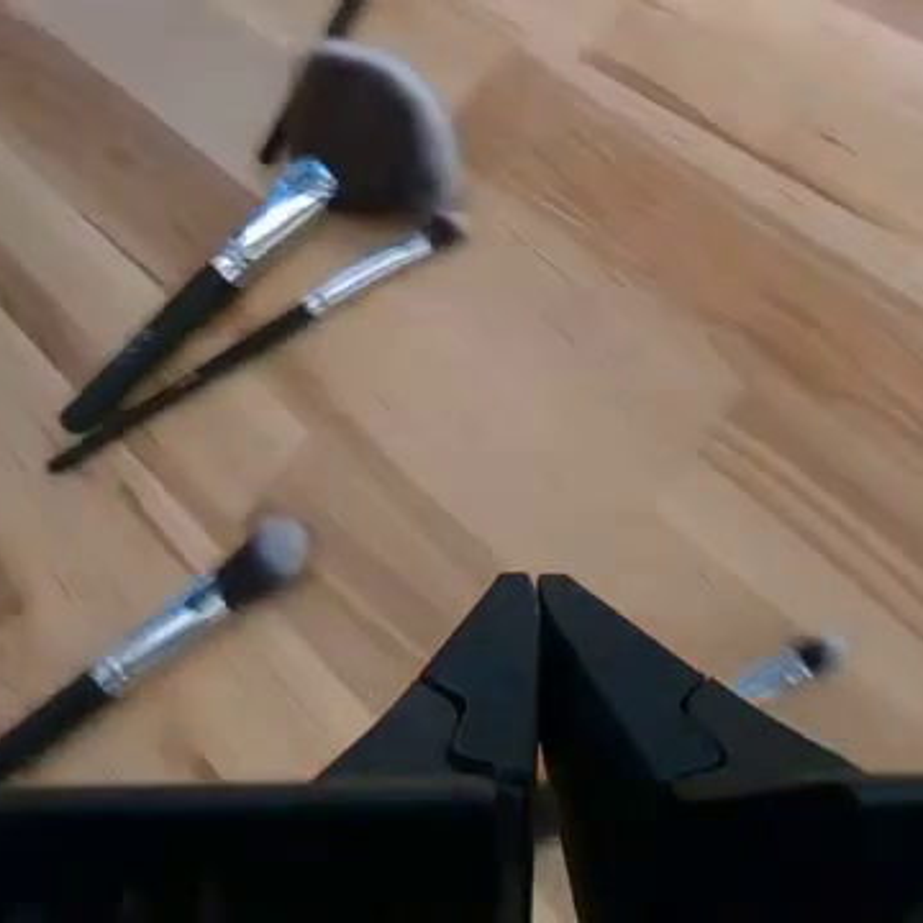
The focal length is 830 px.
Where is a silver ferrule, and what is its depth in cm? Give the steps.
Position in the image: (306, 188)
Edge pixels: (230, 280), (322, 166)
Span in the image = sqrt((322 - 230)^2 + (280 - 166)^2) = 146 px
True span: about 4.4 cm
Distance from the camera = focal length * true span / span in the image = 830 * 4.4 / 146 = 25.0 cm
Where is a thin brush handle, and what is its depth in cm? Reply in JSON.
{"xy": [208, 291], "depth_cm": 25.4}
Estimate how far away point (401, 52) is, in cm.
25.9
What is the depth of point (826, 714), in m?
0.184
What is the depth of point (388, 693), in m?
0.218
